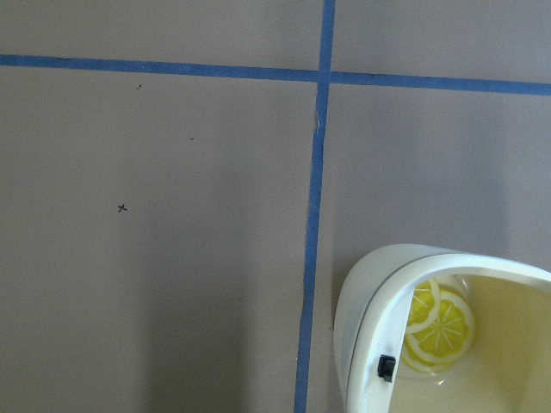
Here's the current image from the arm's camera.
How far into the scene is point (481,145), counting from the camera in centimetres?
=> roughly 34.1 centimetres
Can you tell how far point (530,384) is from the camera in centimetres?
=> roughly 27.8 centimetres
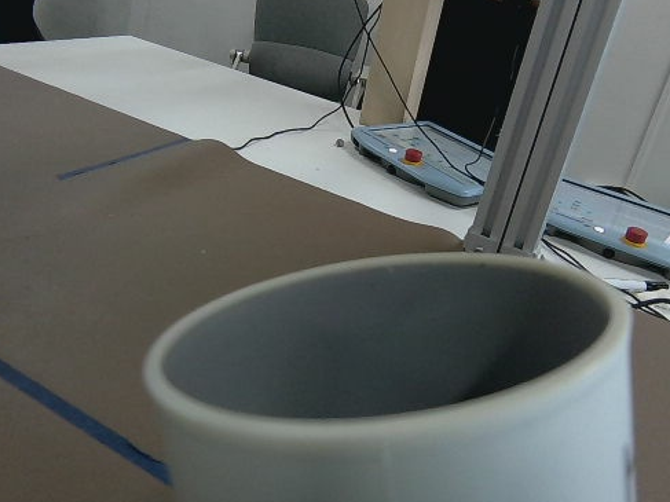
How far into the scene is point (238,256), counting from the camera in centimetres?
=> roughly 55.4 centimetres
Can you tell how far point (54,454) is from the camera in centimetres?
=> roughly 34.0 centimetres
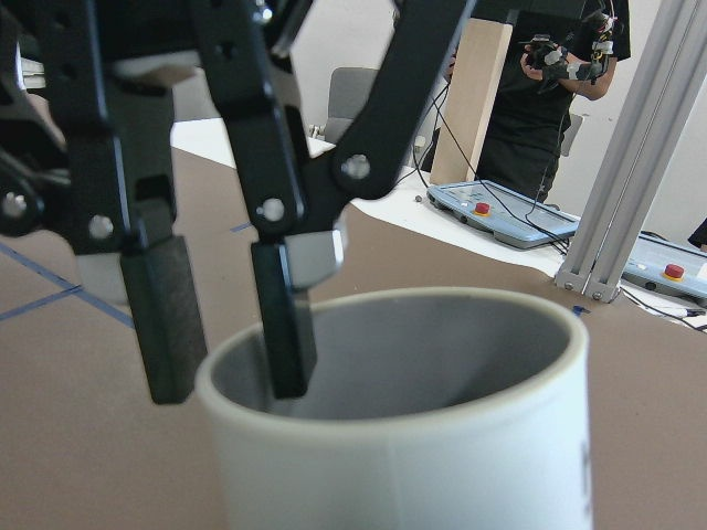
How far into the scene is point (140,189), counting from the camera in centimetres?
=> roughly 12.1 centimetres
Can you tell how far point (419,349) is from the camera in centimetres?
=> roughly 15.1 centimetres
